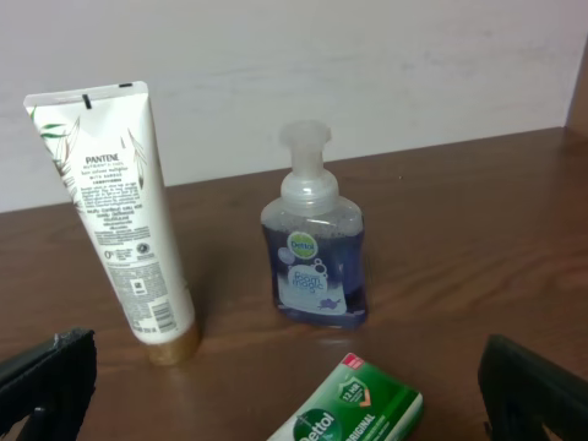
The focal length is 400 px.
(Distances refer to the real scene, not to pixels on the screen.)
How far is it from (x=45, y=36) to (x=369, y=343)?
0.52m

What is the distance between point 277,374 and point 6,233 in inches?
17.85

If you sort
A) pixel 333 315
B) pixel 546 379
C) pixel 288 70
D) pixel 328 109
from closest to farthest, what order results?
pixel 546 379 < pixel 333 315 < pixel 288 70 < pixel 328 109

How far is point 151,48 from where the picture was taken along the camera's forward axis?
0.51 meters

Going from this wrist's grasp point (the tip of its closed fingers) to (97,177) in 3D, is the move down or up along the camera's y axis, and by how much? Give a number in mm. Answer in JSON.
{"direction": "up", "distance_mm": 61}

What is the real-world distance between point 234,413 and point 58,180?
47.3 cm

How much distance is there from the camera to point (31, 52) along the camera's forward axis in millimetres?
488

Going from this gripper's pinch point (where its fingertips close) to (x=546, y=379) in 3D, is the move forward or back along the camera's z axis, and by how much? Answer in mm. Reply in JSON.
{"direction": "back", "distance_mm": 22}

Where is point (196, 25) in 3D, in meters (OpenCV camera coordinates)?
(-0.125, -0.251, 0.504)

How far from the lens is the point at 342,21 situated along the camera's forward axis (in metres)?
0.53

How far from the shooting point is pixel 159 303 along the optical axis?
28.2 cm

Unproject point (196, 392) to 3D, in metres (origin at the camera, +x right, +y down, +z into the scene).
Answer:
(-0.071, 0.126, 0.289)

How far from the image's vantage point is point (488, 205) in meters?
0.48

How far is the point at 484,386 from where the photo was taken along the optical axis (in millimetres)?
95

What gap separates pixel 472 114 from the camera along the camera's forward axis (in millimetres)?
628

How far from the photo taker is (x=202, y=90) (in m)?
0.55

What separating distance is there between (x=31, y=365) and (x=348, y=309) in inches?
10.33

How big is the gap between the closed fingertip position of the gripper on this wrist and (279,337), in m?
0.24

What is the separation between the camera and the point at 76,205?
0.25 meters

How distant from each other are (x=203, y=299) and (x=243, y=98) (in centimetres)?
30.8

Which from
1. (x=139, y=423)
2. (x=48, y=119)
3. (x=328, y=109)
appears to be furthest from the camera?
(x=328, y=109)

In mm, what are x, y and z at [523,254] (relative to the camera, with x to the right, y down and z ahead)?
(223, 33, 391)

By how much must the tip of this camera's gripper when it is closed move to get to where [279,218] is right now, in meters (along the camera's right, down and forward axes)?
(-0.008, -0.036, 0.198)

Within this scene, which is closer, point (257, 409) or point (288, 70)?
point (257, 409)

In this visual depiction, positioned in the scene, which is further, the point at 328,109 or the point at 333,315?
the point at 328,109
